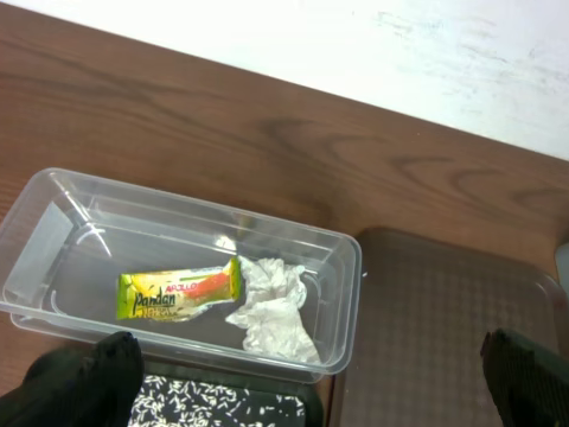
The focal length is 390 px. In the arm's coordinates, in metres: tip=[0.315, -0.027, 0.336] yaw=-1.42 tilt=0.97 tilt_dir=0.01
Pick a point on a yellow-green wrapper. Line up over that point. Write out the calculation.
Yellow-green wrapper: pixel (160, 295)
Where the gripper would land: (234, 404)
Gap right in the image ≈ -0.090 m
Gap up in the image ≈ 0.103 m
Image right, in the arm's axes = (cos(yaw), sin(yaw)) = (cos(-1.42), sin(-1.42)) = (0.150, -0.989)
Image up, in the arm's axes = (-sin(yaw), cos(yaw)) = (0.989, 0.150)
Move = gap right × image right + gap up × image up = -0.090 × (0.150, -0.989) + 0.103 × (0.989, 0.150) = (0.088, 0.104) m
Target = tip + move = (0.315, -0.027) + (0.088, 0.104) = (0.403, 0.077) m
Length of the move = √(0.088² + 0.104²) = 0.136 m
Lined up already (within 0.02 m)? 0.136 ≥ 0.02, so no
